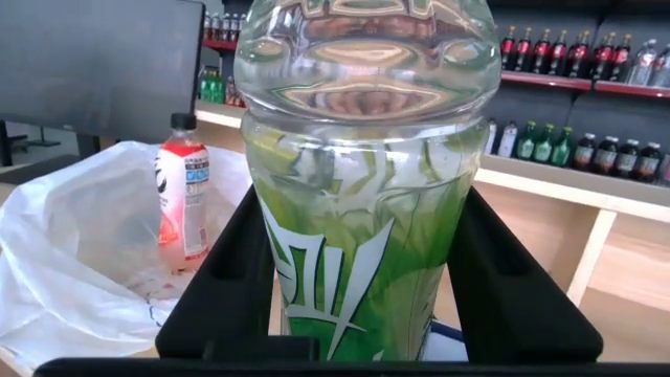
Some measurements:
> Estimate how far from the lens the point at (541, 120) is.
Approximately 66.6 in
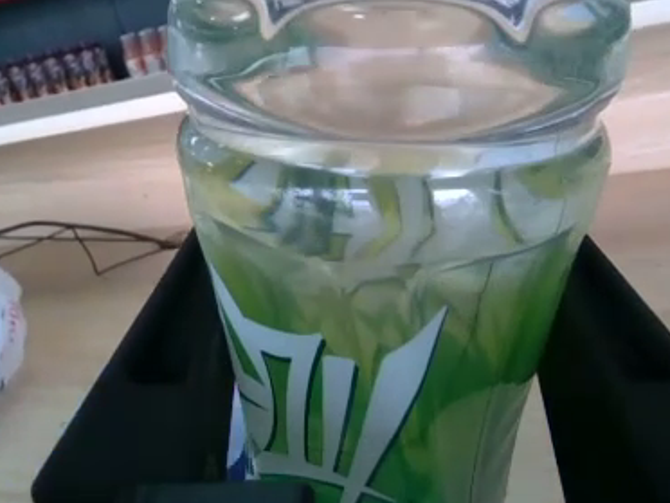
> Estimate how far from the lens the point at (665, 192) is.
Approximately 19.8 in
